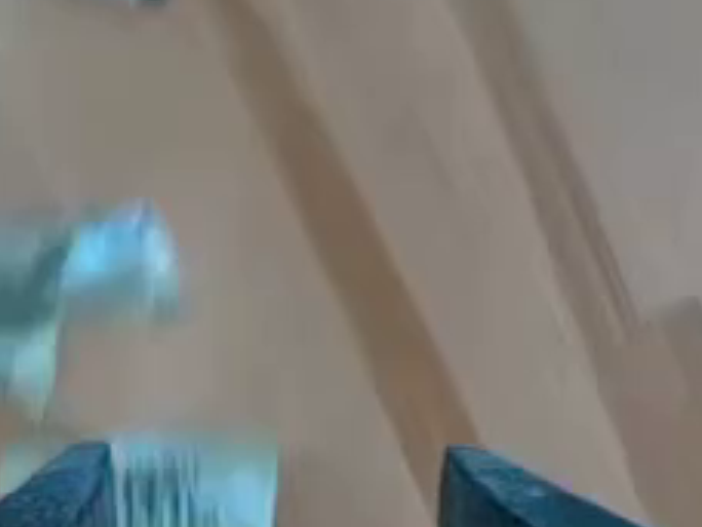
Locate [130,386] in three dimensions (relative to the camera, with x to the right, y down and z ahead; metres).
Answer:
(-0.047, 0.026, 0.208)

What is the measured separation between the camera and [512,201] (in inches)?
8.41

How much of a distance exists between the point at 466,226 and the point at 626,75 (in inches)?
1.69

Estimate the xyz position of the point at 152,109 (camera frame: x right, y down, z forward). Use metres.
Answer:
(-0.040, -0.031, 0.197)

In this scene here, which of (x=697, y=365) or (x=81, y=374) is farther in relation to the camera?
(x=697, y=365)

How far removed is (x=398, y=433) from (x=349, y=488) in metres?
0.017

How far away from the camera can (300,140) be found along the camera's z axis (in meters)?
0.204

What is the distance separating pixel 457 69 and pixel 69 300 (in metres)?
0.091

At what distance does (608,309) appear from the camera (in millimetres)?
222

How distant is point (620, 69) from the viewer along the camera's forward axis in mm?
211

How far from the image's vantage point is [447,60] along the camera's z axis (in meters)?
0.205

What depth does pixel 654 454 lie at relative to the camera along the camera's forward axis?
0.232 metres

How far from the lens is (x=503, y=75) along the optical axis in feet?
0.682

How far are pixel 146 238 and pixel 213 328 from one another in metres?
0.024

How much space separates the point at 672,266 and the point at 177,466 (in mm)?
113

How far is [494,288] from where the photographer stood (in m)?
0.217

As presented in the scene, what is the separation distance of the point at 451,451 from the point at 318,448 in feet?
0.340

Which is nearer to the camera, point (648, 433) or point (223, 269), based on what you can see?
point (223, 269)

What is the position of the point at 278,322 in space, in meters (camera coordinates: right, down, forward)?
(-0.016, 0.012, 0.211)

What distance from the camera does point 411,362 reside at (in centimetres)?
21.8
